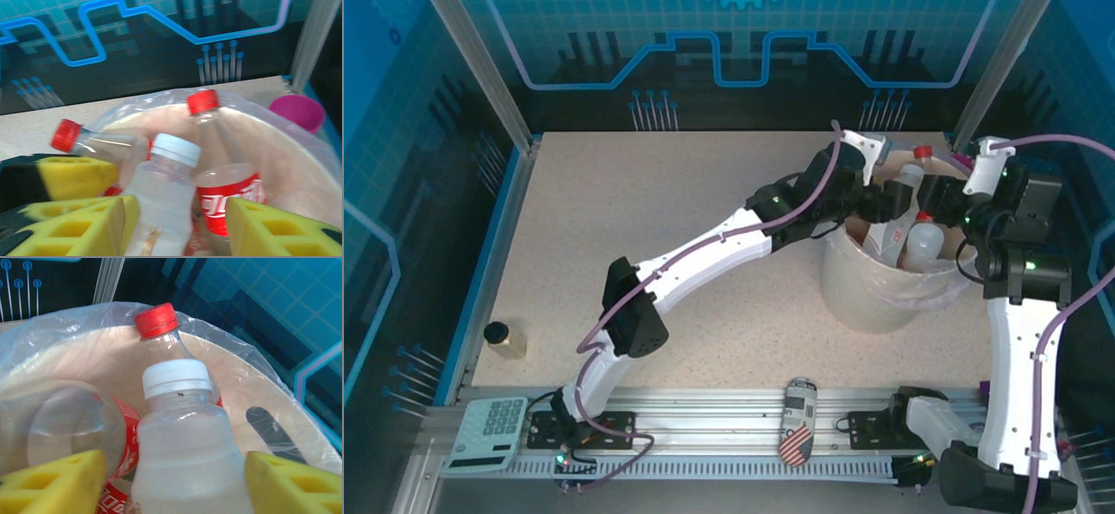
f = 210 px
fingertips → the bin at (267, 396) (metres): 0.154
closest to end effector among the white-capped bottle at (181, 434) and the red-capped bottle at (158, 324): white-capped bottle
